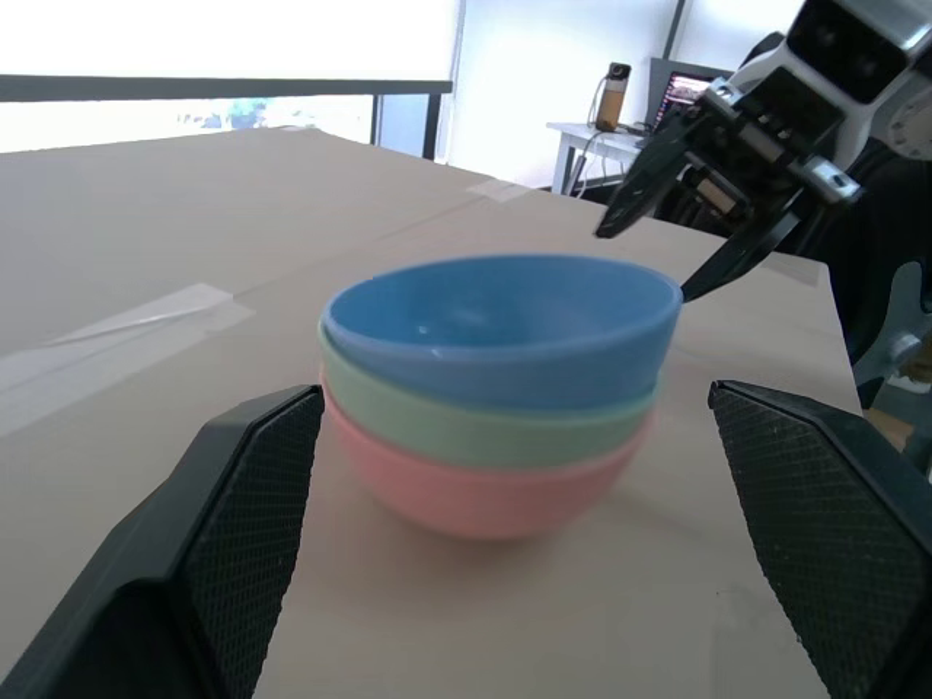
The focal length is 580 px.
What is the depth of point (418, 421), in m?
0.190
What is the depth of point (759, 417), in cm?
8.7
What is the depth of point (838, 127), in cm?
25.4
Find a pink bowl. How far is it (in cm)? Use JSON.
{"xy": [463, 503], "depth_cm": 20.3}
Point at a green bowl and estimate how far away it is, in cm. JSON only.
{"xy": [447, 433], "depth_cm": 18.9}
